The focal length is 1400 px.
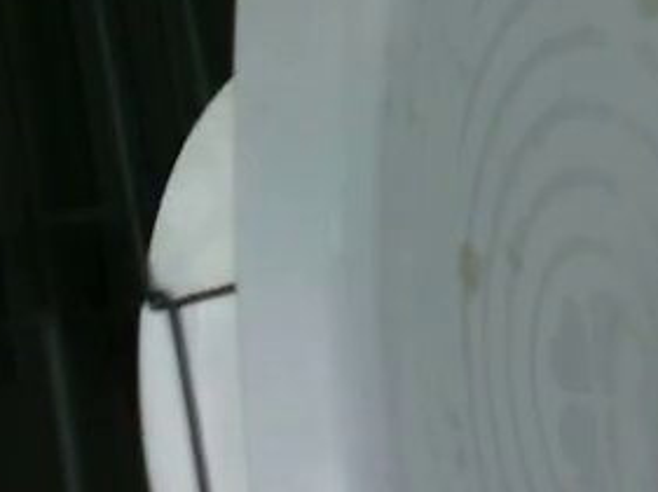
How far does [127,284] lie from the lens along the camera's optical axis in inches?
15.71

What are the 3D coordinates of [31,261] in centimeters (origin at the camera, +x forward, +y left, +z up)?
(38.6, 8.2, -0.4)

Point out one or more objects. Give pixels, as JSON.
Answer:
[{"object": "plate", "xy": [605, 113]}]

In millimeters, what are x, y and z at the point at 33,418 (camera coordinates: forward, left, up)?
(380, 79, -46)

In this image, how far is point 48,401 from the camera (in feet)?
1.257

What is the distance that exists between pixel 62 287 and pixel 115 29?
7.9 centimetres

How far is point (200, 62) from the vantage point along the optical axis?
42.1cm

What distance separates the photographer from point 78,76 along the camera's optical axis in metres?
0.402

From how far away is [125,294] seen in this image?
39.8 centimetres

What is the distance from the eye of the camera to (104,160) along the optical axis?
1.318ft

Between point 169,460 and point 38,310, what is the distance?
0.180 ft

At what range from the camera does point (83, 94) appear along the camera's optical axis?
0.402m

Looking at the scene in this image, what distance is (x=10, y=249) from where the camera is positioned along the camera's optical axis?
0.384 m
